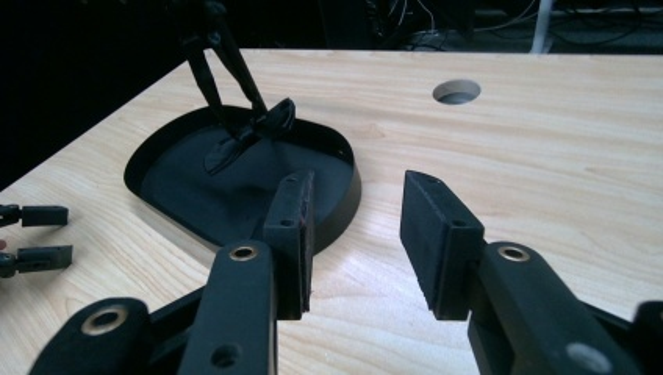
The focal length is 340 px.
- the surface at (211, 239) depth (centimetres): 27.2
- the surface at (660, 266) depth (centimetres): 20.1
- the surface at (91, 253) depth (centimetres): 34.7
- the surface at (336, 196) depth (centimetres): 30.7
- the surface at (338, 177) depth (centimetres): 32.3
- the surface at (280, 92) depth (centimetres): 47.7
